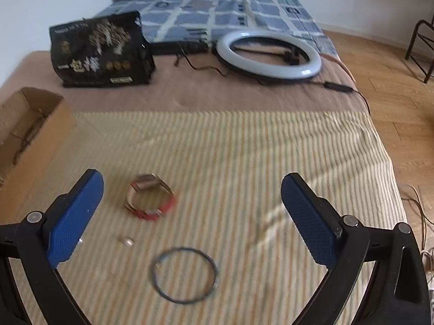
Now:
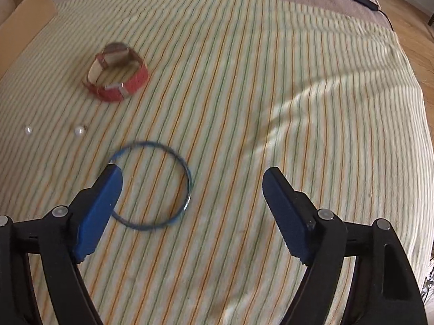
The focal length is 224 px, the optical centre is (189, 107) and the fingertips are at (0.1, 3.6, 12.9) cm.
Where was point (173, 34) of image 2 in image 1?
[188, 159]
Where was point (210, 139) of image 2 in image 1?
[226, 241]
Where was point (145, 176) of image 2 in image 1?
[184, 270]
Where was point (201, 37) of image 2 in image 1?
[210, 162]
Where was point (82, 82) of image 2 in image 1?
[122, 204]
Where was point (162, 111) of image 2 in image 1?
[190, 225]
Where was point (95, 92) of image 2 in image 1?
[136, 213]
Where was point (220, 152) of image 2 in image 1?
[234, 248]
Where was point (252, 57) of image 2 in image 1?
[250, 174]
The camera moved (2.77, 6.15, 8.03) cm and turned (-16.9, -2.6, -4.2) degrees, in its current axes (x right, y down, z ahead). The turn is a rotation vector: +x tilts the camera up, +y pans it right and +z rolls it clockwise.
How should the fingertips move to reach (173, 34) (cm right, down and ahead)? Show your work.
Match in image 1: (188, 159)
Lens distortion: too large to triangulate
Depth ≈ 23.8 cm
Right of the camera ≈ -1.8 cm
Down from the camera ≈ -8.0 cm
Offset = (right, down, depth) - fingertips = (-1.8, -8.0, 23.8) - (0.1, 3.6, 12.9) = (-1.9, -11.6, 10.9) cm
Would closing now pinch that exact spot? no
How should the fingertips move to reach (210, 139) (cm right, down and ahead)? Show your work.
Match in image 1: (226, 241)
Lens distortion: too large to triangulate
Depth ≈ 17.4 cm
Right of the camera = (x - centre x) · depth / focal length = (210 - 189) · 17.4 / 224 = 1.6 cm
Down from the camera = (y - centre y) · depth / focal length = (139 - 107) · 17.4 / 224 = 2.5 cm
Offset = (right, down, depth) - fingertips = (1.6, 2.5, 17.4) - (0.1, 3.6, 12.9) = (1.5, -1.1, 4.5) cm
Would closing now pinch that exact spot? no
